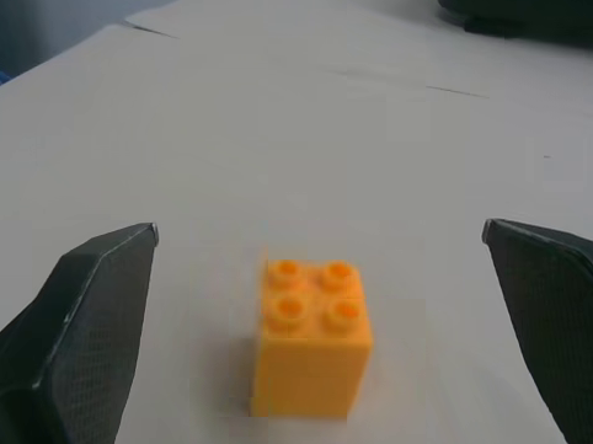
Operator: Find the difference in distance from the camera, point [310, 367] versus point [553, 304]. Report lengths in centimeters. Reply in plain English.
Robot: The range offset of point [310, 367] beyond point [553, 304] is 4.9 cm.
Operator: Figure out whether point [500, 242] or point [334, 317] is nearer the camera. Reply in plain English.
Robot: Of point [500, 242] and point [334, 317], the one nearer the lens is point [500, 242].
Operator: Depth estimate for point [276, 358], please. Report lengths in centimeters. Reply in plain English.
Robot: The range from the camera to point [276, 358] is 12.9 cm.
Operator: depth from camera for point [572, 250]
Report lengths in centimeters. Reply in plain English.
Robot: Seen from the camera, point [572, 250] lies at a depth of 7.9 cm.
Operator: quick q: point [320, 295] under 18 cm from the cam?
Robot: Yes.
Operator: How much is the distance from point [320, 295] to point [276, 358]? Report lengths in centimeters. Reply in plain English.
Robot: Straight-line distance, point [320, 295] to point [276, 358]: 2.2 cm.
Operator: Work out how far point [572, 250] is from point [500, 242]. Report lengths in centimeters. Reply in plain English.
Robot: The estimated distance from point [500, 242] to point [572, 250] is 2.1 cm.
